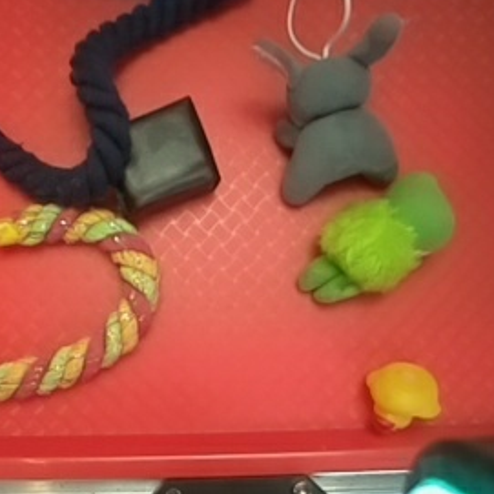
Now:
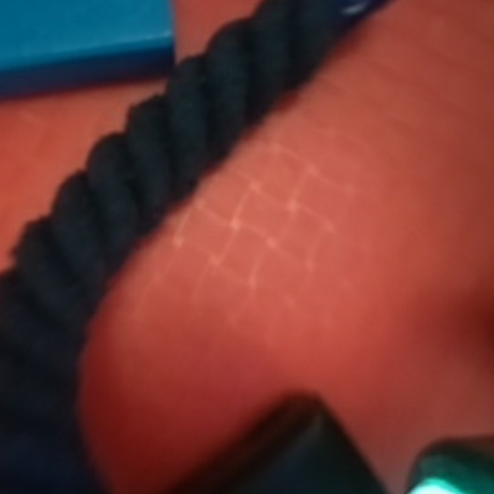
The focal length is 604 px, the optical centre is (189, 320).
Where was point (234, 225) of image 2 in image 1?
[179, 53]
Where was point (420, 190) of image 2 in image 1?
[253, 58]
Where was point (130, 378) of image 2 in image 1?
[124, 97]
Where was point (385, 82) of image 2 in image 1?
[249, 18]
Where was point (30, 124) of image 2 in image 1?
[114, 0]
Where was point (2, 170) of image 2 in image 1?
[99, 13]
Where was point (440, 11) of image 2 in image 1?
out of view
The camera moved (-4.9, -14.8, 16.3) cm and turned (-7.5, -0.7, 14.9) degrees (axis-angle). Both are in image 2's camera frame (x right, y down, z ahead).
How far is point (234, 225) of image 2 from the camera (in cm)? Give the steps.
Match in image 1: (179, 53)
Lens distortion: small
Corrected for the turn = (179, 53) rotated by (7.5, 0.7, -14.9) degrees = (102, -35)
Parallax in y = -35 - 225 = -260 px
Pixels from centre = -35 - 320 = -355 px
Depth = (focal length * move down - pixels from centre * move ahead) / parallax = (604 * (-14.8) - (-355) * 16.3) / (-260) = (-8939.2 - (-5786.5)) / (-260) = -3152.7 / (-260) = 12.1 cm
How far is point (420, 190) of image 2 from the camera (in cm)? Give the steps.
Match in image 1: (253, 58)
Lens distortion: small
Corrected for the turn = (253, 58) rotated by (7.5, 0.7, -14.9) degrees = (180, -51)
Parallax in y = -51 - 190 = -241 px
Pixels from centre = -51 - 320 = -371 px
Depth = (focal length * move down - pixels from centre * move ahead) / parallax = (604 * (-14.8) - (-371) * 16.3) / (-241) = (-8939.2 - (-6047.3)) / (-241) = -2891.9 / (-241) = 12.0 cm
